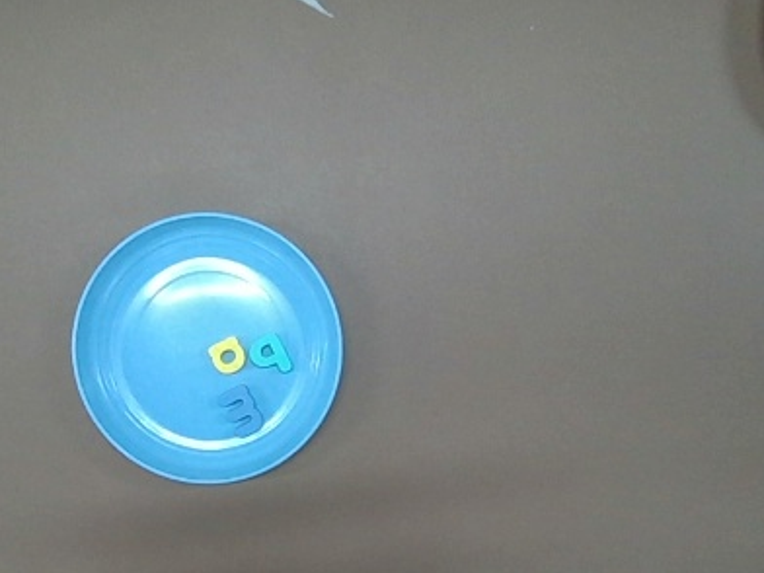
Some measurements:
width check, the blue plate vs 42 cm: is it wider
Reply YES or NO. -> NO
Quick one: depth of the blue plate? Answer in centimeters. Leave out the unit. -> 56.7
